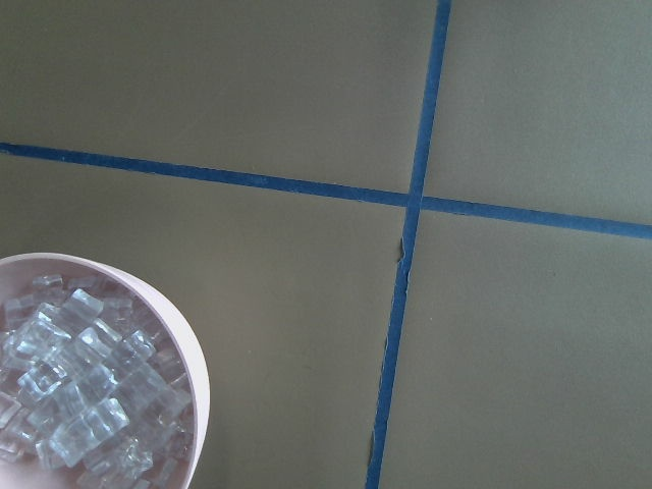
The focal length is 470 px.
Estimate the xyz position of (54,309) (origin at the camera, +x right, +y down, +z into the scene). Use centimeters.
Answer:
(-19.3, 4.7, 33.2)

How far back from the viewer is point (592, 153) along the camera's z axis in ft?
1.134

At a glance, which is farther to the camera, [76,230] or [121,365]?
[76,230]

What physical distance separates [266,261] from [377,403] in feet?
0.461

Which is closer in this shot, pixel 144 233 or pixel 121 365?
pixel 121 365

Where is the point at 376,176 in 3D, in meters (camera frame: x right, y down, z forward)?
(0.038, -0.051, 0.363)

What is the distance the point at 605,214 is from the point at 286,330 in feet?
0.834

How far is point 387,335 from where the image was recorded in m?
0.363

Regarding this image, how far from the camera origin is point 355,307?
36.5 centimetres

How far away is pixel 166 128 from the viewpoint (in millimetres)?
380

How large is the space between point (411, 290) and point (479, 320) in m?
0.055

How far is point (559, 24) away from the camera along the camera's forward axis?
1.138ft

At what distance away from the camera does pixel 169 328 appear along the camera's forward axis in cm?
28.0

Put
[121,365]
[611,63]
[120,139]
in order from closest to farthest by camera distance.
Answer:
1. [121,365]
2. [611,63]
3. [120,139]

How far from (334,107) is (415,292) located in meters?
0.156

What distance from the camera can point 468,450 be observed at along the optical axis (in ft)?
1.172

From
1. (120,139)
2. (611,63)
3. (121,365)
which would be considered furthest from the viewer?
(120,139)

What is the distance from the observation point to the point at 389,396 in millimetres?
363

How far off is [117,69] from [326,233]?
21.8 centimetres

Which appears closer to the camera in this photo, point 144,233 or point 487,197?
point 487,197

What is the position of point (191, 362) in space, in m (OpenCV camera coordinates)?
(-0.083, 0.072, 0.286)

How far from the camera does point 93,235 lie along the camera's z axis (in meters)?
0.388

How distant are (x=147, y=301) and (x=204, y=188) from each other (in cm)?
12.4
